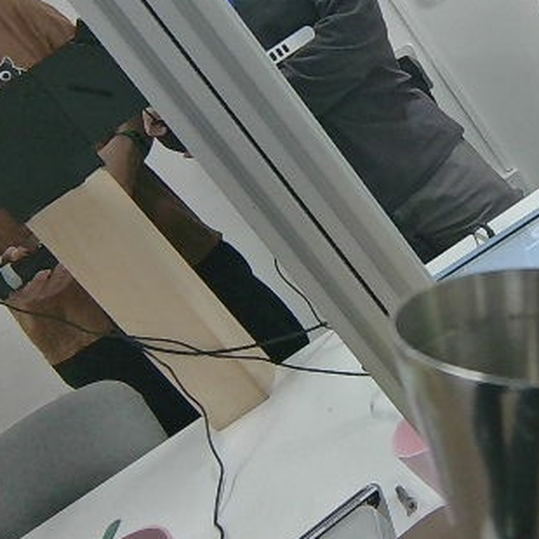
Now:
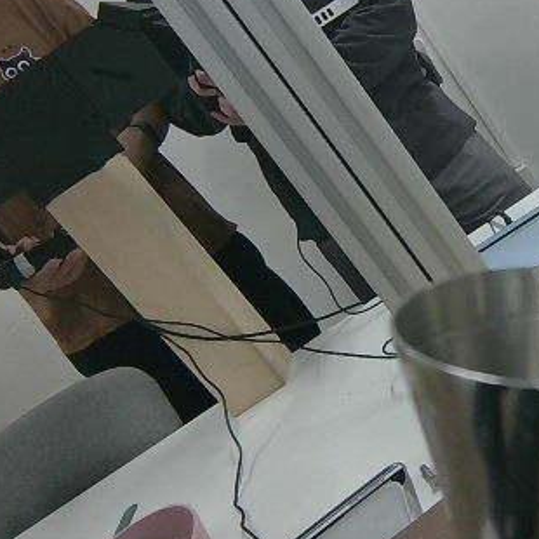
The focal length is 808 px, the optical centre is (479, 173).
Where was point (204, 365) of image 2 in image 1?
[186, 381]
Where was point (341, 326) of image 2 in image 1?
[322, 341]
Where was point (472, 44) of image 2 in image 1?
[462, 48]
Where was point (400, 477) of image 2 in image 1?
[375, 499]
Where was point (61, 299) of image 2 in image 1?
[44, 315]
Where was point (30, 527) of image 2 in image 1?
out of view
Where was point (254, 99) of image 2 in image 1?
[206, 139]
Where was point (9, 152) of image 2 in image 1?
out of view
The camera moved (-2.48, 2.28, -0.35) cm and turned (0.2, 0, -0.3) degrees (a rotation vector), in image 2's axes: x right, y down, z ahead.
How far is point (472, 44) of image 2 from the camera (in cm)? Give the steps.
Same point in image 1: (462, 48)
Lens distortion: small
Without the rotation = (462, 48) rotated by (-0.2, 0, 0.3) degrees = (463, 51)
Shift in x = 463 - 472 = -9 px, too small to triangulate
Estimated depth: about 240.2 cm
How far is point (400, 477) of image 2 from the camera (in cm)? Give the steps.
Same point in image 1: (375, 499)
Lens distortion: small
Without the rotation = (375, 499) rotated by (-0.2, 0, 0.3) degrees = (373, 502)
Shift in x = 373 - 400 = -27 px
Pixels from centre = 373 - 479 = -106 px
Depth = (focal length * move right - pixels from centre * move ahead) / shift = (808 * (-2.48) - (-106) * (-0.35)) / (-27) = (-2003.84 - 37.1) / (-27) = -2040.94 / (-27) = 75.6 cm
